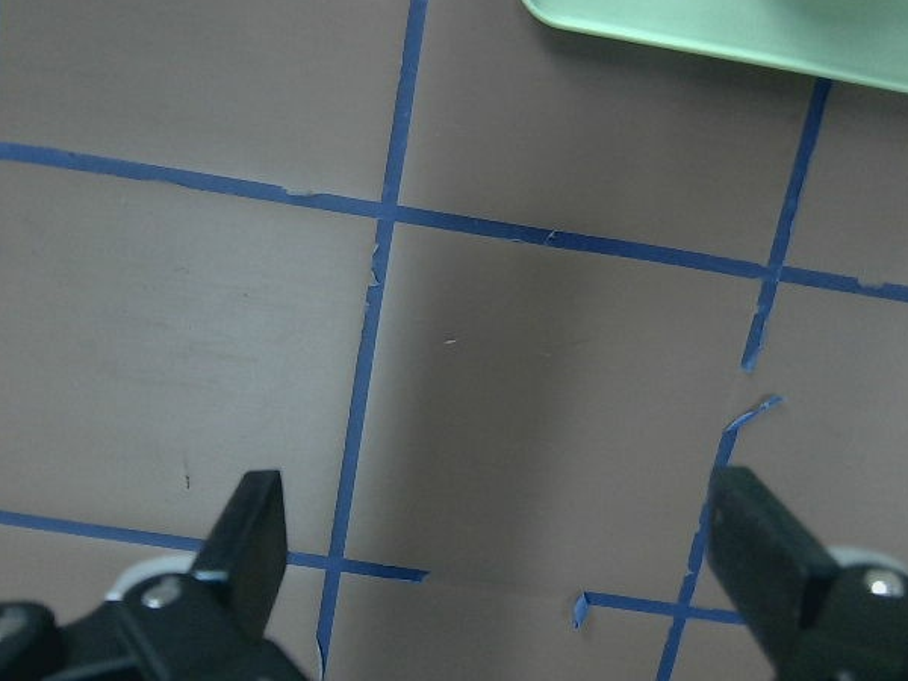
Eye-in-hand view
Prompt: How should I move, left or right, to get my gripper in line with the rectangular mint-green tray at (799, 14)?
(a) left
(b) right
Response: (b) right

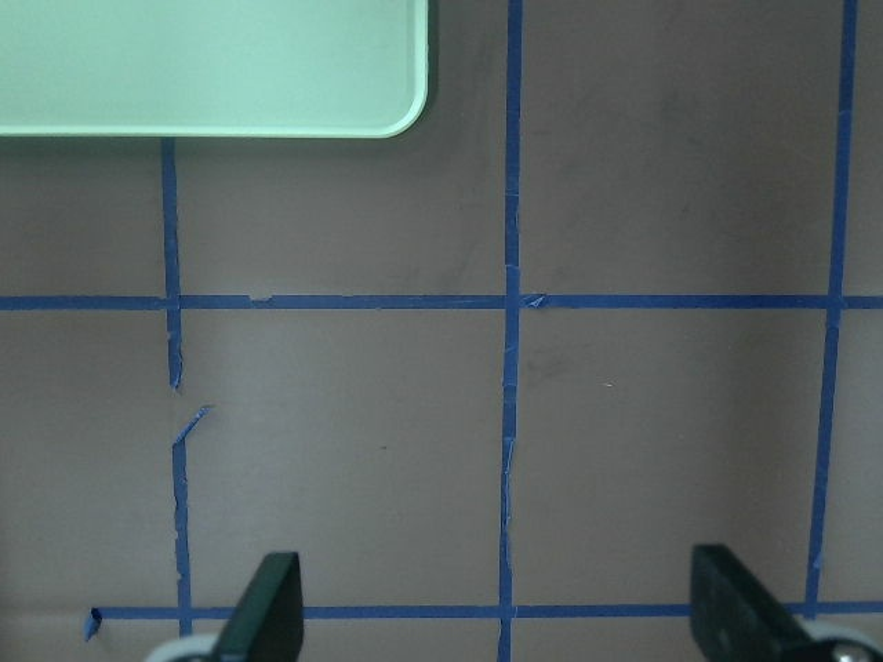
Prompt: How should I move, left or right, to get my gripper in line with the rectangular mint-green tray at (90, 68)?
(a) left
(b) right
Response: (a) left

